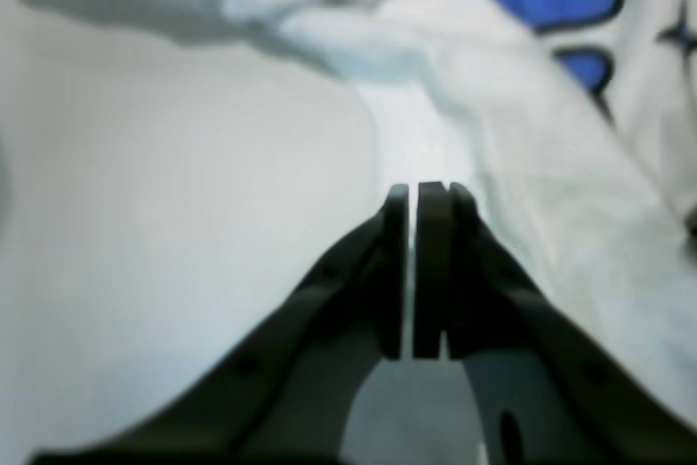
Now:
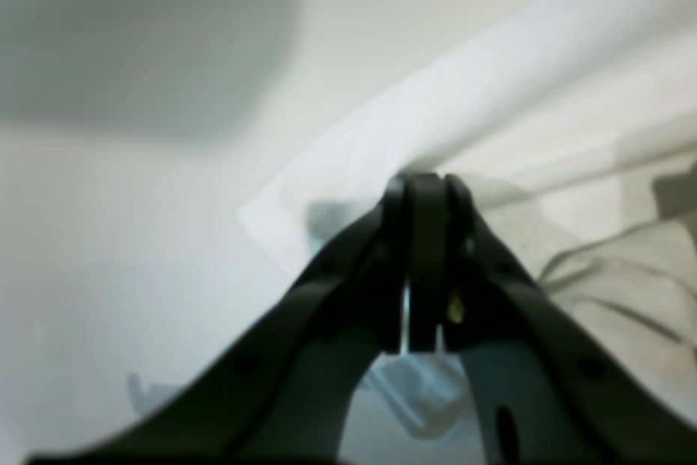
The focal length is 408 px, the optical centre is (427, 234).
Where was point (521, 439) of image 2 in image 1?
on the gripper
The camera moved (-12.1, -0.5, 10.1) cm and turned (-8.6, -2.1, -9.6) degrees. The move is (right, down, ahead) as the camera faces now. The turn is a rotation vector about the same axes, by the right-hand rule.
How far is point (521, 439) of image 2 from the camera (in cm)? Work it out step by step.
In image 1: it moves with the camera, so can't triangulate
Depth ≈ 7.4 cm
